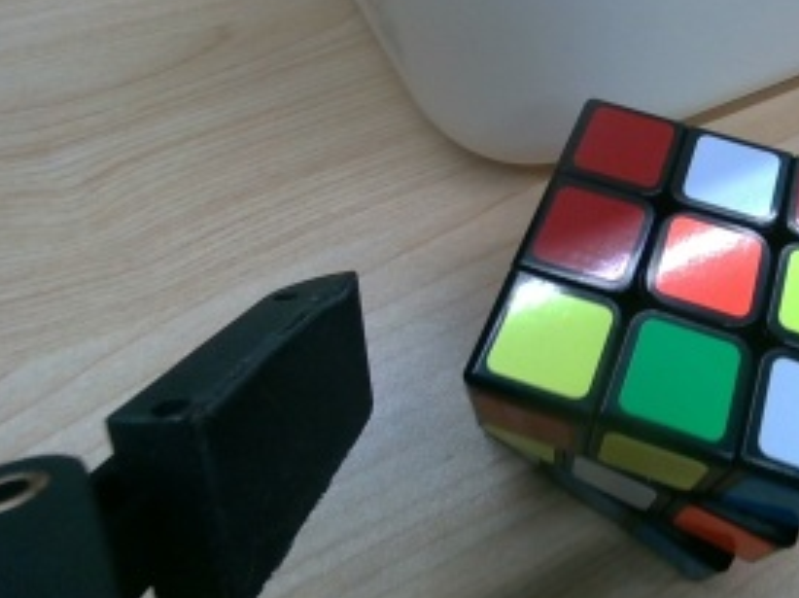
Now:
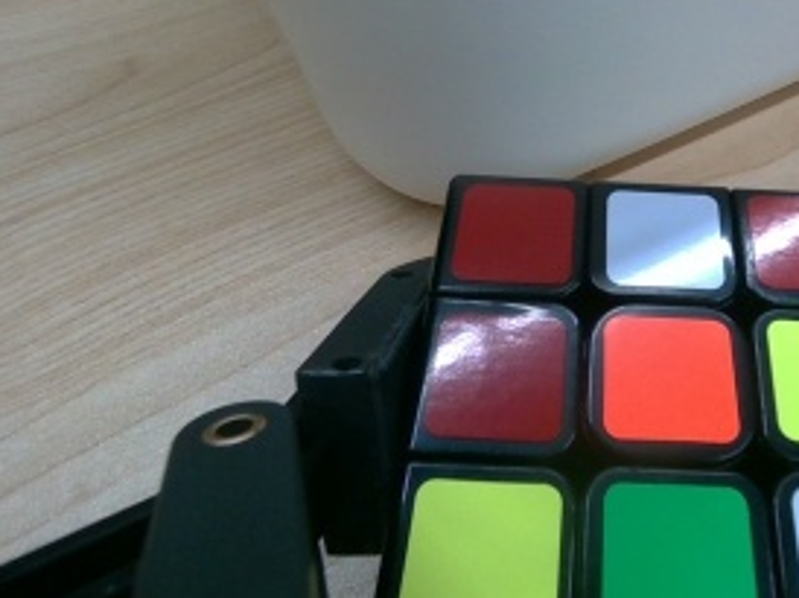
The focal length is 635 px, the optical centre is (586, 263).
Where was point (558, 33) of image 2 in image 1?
[620, 19]
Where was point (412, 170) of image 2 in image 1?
[485, 126]
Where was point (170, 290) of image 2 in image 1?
[269, 223]
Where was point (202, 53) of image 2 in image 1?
[285, 23]
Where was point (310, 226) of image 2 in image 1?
[386, 175]
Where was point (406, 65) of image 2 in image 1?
[498, 39]
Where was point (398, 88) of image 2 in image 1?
[486, 58]
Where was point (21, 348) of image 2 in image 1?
[149, 264]
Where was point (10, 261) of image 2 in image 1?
[133, 193]
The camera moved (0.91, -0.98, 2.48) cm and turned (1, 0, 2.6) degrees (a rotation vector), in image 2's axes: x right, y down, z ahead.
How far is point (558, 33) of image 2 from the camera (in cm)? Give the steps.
Match in image 1: (620, 19)
Lens distortion: small
With the camera's turn undone = (620, 19) rotated by (-1, 0, -2.6) degrees = (609, 30)
Shift in x = 609 - 558 = 51 px
Pixels from centre = 609 - 586 = 23 px
Depth = (focal length * move right - pixels from centre * move ahead) / shift = (635 * 0.91 - 23 * 2.48) / 51 = (577.85 - 57.04) / 51 = 520.81 / 51 = 10.2 cm
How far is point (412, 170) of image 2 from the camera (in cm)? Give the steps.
Match in image 1: (485, 126)
Lens distortion: small
With the camera's turn undone = (485, 126) rotated by (-1, 0, -2.6) degrees = (480, 142)
Shift in x = 480 - 412 = 68 px
Pixels from centre = 480 - 586 = -106 px
Depth = (focal length * move right - pixels from centre * move ahead) / shift = (635 * 0.91 - (-106) * 2.48) / 68 = (577.85 - (-262.88)) / 68 = 840.73 / 68 = 12.4 cm
